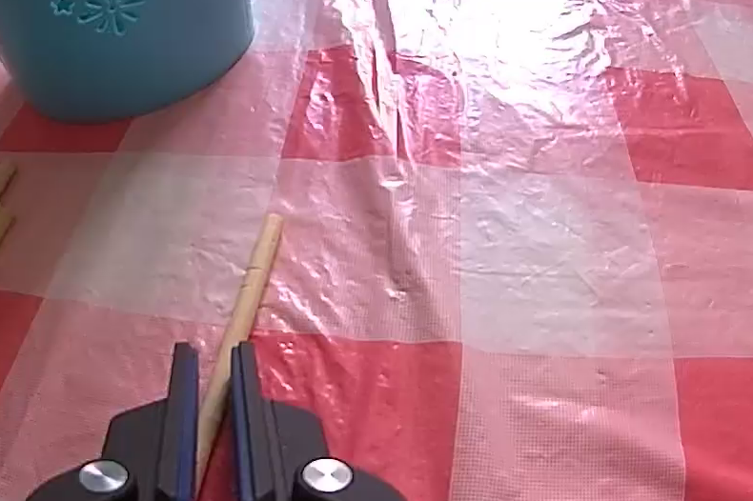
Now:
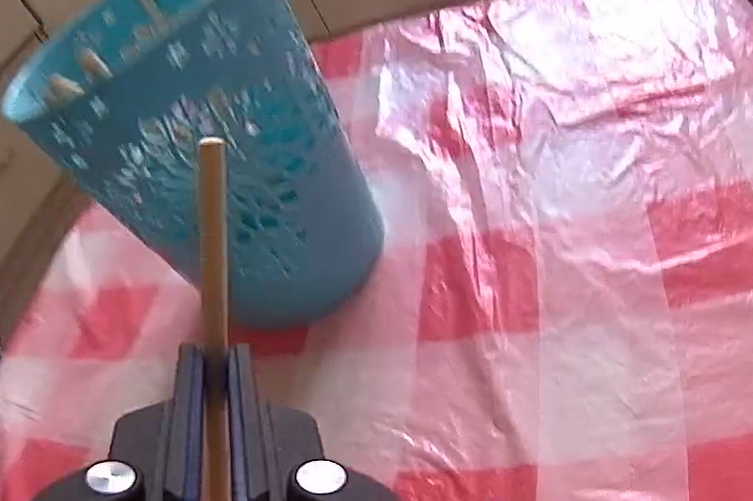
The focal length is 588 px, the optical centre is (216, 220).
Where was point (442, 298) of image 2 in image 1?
[325, 110]
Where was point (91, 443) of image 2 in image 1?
out of view
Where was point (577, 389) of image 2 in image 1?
[515, 250]
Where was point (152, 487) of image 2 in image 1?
on the gripper
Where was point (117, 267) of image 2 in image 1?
out of view
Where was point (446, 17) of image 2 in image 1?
out of view
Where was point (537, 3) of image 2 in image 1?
out of view
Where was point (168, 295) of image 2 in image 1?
out of view
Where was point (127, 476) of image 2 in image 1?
on the gripper
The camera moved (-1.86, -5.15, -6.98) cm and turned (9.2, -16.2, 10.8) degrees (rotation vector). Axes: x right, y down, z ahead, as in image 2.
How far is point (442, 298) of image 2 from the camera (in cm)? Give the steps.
Match in image 1: (325, 110)
Lens distortion: too large to triangulate
Estimated depth ≈ 24.0 cm
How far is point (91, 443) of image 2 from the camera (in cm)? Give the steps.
Match in image 1: out of view, so can't triangulate
Estimated depth ≈ 29.2 cm
